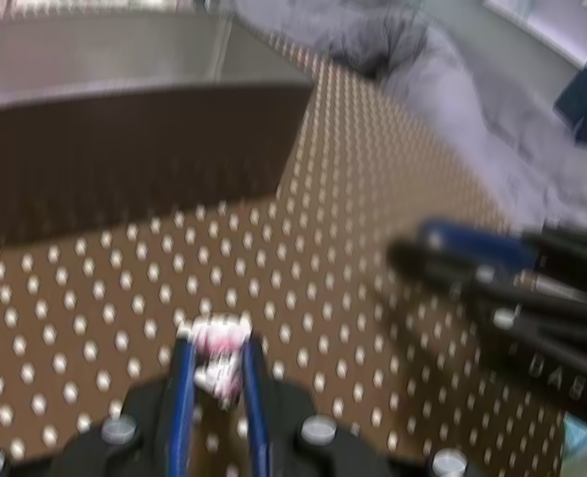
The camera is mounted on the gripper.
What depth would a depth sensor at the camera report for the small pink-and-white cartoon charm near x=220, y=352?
0.125 metres.
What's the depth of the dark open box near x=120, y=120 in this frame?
0.138 metres.
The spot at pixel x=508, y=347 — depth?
0.115 metres.
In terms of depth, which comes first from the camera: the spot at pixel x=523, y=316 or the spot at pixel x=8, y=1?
The spot at pixel x=523, y=316.
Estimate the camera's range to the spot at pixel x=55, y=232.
0.157 metres.
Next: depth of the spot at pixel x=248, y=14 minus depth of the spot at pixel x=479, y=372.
1.079 metres.
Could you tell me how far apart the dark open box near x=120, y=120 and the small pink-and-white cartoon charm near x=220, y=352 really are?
0.087 metres.
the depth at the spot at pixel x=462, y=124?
0.804 metres.
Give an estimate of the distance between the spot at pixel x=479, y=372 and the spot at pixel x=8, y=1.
1.457 metres.
